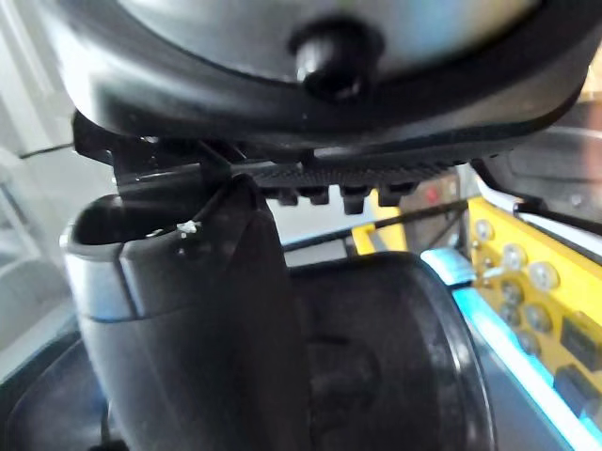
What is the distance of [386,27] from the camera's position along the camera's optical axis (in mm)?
45

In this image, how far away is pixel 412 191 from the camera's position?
10.6 centimetres

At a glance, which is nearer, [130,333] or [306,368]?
[130,333]

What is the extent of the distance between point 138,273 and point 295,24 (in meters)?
0.05

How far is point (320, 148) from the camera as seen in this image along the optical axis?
0.07m

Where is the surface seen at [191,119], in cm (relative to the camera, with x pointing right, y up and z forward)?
(-2.2, 2.1, 5.3)

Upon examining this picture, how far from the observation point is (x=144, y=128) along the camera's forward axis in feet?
0.19

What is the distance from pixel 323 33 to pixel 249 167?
0.04 metres

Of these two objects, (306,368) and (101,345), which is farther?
(306,368)

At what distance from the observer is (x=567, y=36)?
0.05 meters

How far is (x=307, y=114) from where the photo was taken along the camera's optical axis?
0.175 feet

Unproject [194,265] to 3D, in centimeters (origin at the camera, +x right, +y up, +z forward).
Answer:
(-2.2, -0.7, 5.5)

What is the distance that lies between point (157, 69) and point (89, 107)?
2.0cm

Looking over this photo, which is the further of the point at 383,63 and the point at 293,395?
the point at 293,395

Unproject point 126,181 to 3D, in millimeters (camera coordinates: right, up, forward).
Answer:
(-46, 12, 71)

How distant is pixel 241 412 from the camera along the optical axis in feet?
0.21

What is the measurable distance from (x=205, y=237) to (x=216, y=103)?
25 mm

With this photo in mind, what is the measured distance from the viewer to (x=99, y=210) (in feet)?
0.25

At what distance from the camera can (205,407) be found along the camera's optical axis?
62 mm

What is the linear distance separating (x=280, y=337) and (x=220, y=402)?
0.79 inches
